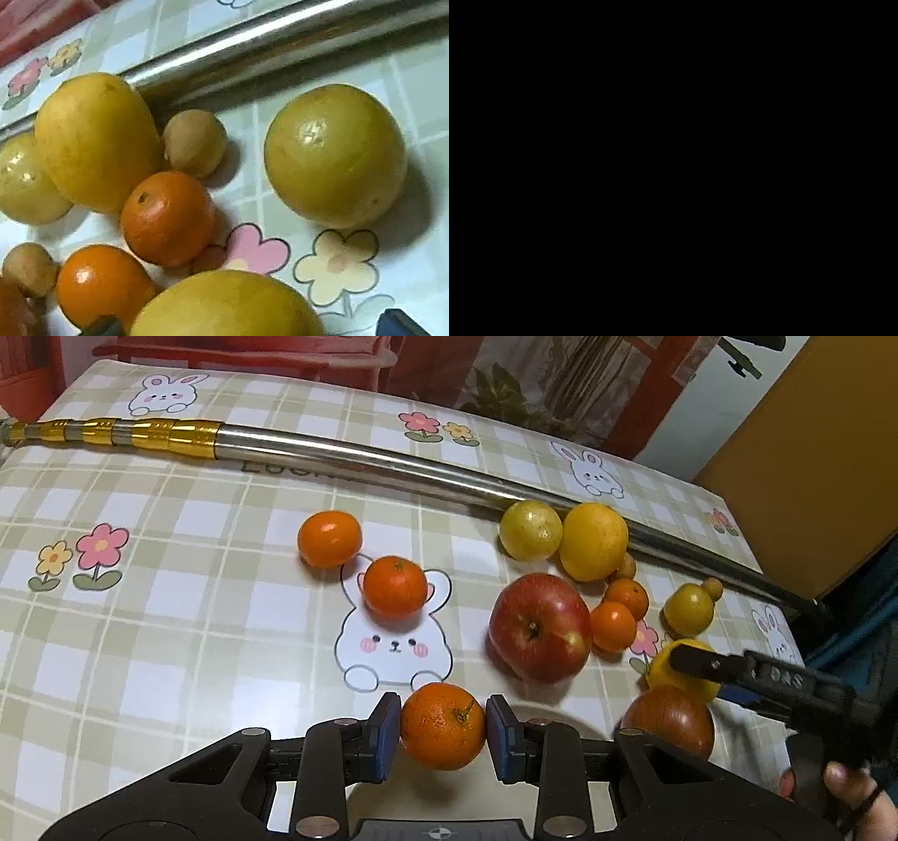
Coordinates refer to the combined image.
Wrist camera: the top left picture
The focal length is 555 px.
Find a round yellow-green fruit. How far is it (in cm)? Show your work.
Pixel: (335, 156)
Opposite edges: (285, 106), (389, 210)
Size in pixels = √((389 - 285)² + (210 - 106)²) = 147 px
True size ≈ 4.8 cm
Depth = focal length · true size / size in pixels = 555 · 4.8 / 147 = 18.1 cm
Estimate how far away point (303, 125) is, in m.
0.173
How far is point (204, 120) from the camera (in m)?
0.234
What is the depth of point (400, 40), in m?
0.234
